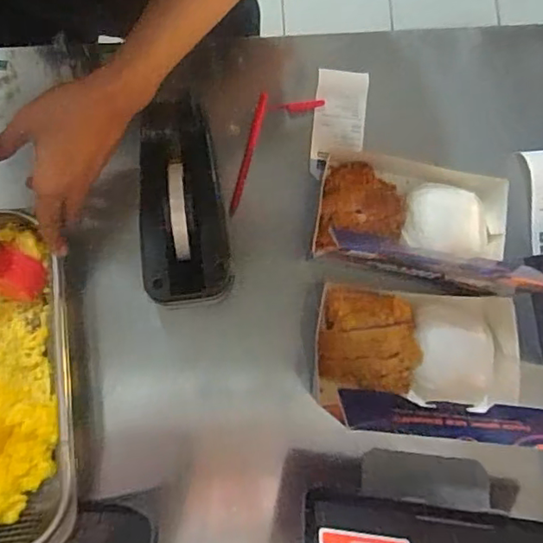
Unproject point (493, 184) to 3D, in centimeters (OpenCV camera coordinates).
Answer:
(22.0, -9.0, 56.8)

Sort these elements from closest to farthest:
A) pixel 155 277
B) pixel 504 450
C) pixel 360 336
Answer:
pixel 155 277 → pixel 360 336 → pixel 504 450

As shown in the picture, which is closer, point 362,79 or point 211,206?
point 211,206

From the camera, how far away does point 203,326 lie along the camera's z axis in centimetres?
68.5

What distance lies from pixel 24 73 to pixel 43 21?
61 millimetres

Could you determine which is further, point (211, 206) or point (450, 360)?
point (450, 360)

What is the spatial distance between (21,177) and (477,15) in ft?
4.388

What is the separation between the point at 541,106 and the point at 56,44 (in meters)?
0.537

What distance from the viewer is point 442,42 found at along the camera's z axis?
0.601 m

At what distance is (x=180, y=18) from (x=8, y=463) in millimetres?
417

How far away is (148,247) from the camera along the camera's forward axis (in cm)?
48.8

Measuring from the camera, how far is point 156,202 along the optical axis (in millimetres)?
486

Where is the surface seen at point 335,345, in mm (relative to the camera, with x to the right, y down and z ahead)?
(58, 65, 548)

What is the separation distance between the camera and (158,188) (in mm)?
488

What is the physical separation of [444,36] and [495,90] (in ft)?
0.266

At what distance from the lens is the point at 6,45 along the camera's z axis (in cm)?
55.6

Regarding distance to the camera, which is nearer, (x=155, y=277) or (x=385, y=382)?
(x=155, y=277)

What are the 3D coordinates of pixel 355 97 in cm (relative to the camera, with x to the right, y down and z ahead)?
(9.1, -19.0, 58.9)

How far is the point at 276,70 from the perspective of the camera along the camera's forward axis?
591mm

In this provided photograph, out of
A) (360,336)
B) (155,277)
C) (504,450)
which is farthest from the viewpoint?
(504,450)

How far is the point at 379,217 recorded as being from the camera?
55.4cm

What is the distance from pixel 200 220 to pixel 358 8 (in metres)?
1.234

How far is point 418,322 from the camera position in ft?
1.825
